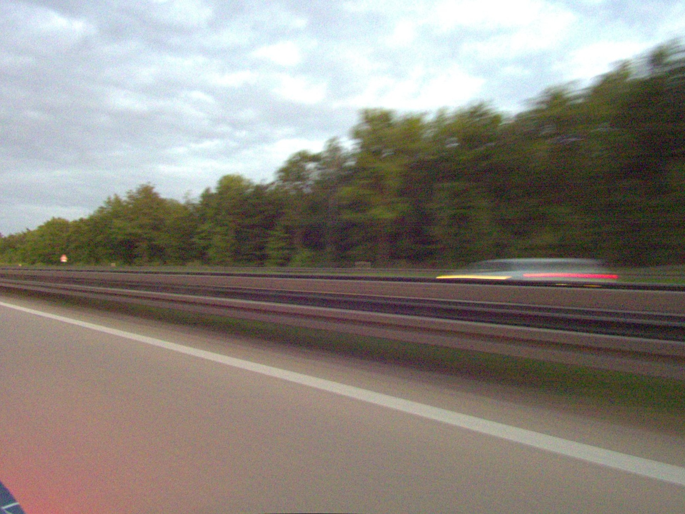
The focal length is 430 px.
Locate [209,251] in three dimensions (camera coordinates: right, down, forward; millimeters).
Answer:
(-22124, -864, 69738)

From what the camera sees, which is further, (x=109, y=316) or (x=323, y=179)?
(x=323, y=179)

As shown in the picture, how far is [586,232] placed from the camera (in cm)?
3427

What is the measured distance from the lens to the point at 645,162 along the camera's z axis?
113 ft

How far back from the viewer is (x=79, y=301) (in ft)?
44.8

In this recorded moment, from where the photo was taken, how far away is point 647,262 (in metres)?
33.2

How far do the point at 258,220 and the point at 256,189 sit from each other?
4941 millimetres

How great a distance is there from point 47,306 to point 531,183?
125ft

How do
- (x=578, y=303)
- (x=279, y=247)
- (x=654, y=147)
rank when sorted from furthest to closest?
1. (x=279, y=247)
2. (x=654, y=147)
3. (x=578, y=303)

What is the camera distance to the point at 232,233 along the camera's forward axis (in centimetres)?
6790

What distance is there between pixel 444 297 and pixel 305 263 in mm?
52161

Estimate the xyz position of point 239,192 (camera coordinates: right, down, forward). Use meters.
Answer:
(-16.11, -9.77, 66.02)

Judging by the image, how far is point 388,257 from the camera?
50646 millimetres

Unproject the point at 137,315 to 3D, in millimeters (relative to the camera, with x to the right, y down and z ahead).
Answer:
(-5609, 1564, 11354)

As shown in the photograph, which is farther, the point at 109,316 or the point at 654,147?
the point at 654,147

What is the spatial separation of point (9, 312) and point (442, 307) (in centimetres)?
1337

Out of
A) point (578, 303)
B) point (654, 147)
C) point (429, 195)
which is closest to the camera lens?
point (578, 303)

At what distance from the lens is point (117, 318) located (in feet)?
36.0

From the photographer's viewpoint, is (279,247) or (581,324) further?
(279,247)

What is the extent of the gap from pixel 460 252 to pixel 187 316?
114ft

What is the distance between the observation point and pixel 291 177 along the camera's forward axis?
5921 centimetres

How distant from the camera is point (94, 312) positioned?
479 inches

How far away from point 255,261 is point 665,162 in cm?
4962
